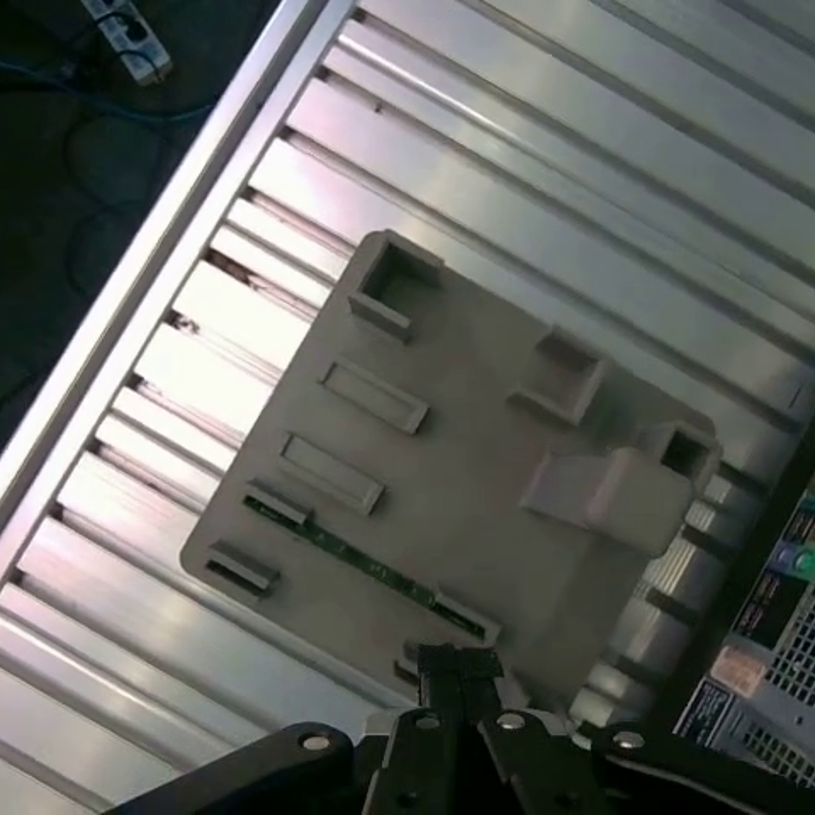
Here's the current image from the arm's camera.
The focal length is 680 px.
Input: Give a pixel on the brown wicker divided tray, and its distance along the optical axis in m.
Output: Not in view.
